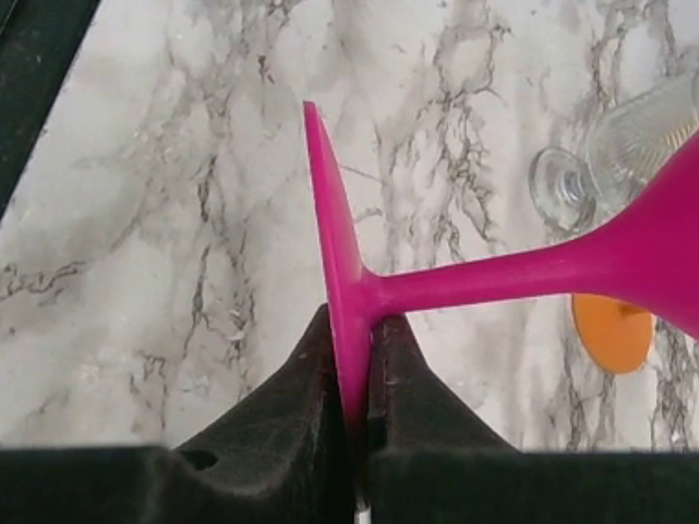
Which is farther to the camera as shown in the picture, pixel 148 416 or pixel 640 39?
pixel 640 39

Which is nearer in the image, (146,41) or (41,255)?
(41,255)

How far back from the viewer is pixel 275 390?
3.93 inches

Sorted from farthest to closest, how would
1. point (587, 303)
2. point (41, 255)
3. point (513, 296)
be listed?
point (587, 303), point (41, 255), point (513, 296)

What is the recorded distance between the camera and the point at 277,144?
0.338 meters

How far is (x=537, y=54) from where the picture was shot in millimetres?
461

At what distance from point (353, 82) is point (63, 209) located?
0.160 metres

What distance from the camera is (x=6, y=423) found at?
25.5 cm

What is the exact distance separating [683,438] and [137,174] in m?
0.370

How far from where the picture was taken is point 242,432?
3.38 inches

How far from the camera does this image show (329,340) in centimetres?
12.3

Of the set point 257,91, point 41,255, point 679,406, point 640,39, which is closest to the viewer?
point 41,255

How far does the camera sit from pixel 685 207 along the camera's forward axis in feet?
0.411

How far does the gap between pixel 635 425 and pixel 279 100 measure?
28.5 cm

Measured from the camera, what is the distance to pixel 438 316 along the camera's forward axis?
1.204ft

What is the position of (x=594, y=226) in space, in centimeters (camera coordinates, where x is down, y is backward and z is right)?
(-2.3, -45.2, 15.7)

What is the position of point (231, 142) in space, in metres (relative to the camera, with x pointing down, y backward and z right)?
(-0.053, -0.325, -0.052)

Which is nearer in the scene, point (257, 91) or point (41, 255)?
point (41, 255)

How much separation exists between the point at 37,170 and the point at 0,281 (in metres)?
0.044

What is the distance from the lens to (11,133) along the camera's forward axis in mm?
278

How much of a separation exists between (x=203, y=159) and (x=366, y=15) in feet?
0.439

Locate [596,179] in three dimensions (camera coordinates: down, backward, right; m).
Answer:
(-0.045, -0.384, 0.134)

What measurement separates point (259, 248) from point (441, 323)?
0.343 feet
